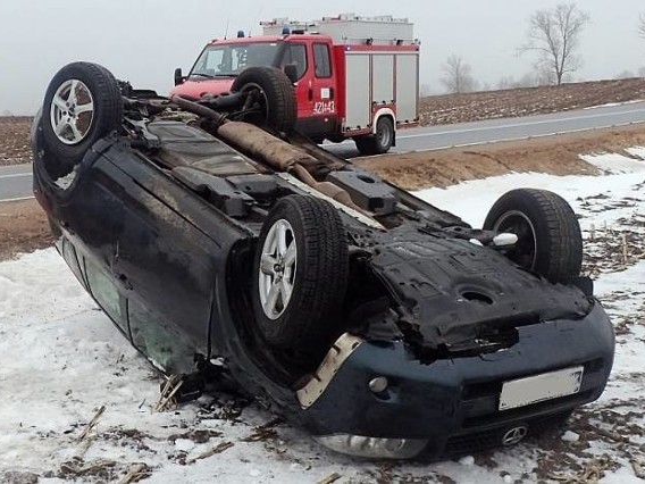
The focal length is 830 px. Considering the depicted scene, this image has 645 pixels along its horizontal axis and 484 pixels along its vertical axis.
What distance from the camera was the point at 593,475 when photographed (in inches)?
138

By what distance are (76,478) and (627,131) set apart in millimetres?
18801

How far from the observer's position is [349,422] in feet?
11.0

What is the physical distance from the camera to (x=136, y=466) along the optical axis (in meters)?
3.49

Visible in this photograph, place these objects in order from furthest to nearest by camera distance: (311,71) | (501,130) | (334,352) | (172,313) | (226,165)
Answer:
1. (501,130)
2. (311,71)
3. (226,165)
4. (172,313)
5. (334,352)

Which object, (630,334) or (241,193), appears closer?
(241,193)

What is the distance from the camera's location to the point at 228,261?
3.85 meters

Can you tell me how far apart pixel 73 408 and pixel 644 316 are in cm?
391

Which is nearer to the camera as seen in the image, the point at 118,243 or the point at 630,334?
the point at 118,243

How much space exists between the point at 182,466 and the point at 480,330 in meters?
1.39

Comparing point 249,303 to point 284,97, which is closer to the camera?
point 249,303

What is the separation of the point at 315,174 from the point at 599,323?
2124 millimetres

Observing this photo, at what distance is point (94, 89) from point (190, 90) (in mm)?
7956

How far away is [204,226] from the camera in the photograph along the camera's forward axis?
4065 millimetres

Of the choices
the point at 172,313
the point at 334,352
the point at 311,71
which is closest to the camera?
the point at 334,352

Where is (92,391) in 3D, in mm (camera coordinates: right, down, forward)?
(-1220, 792, 4407)

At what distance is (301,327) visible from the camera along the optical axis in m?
3.45

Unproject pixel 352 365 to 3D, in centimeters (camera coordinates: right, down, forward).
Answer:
(12, 49, 331)

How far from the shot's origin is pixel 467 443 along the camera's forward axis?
3.50 m

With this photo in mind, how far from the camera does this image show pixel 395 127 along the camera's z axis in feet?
55.6

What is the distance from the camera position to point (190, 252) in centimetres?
405

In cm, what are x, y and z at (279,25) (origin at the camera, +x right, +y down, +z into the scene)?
(-79, -402, 1544)

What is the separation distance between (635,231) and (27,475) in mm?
7588
